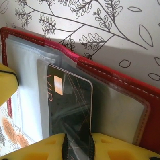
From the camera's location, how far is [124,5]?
0.246ft

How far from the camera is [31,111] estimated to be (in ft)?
0.448

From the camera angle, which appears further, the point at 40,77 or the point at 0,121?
the point at 0,121

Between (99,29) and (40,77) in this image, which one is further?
(40,77)

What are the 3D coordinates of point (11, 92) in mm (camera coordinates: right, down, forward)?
(-59, 11, 133)

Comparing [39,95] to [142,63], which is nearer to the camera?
[142,63]

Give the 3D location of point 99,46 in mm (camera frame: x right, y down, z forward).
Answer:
(11, -19, 90)

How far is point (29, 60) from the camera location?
0.122 m

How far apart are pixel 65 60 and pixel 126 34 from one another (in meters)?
0.039

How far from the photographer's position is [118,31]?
80 mm

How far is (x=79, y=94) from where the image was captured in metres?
0.087

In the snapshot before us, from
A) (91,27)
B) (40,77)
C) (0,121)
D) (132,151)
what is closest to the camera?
(132,151)

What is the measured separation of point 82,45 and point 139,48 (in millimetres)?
35

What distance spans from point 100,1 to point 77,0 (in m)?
0.016

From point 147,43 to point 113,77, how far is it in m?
0.023

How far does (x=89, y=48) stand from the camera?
0.095 metres

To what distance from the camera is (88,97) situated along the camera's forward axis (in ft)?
0.276

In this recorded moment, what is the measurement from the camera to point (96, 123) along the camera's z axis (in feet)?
0.298

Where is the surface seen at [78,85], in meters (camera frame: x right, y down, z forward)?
(-0.001, 0.003, 0.087)

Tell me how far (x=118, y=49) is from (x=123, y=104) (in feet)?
0.095

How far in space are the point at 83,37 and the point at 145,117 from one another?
0.184 feet

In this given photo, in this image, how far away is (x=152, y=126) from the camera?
0.074 m

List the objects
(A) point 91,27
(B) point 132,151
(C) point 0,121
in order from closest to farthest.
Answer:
1. (B) point 132,151
2. (A) point 91,27
3. (C) point 0,121
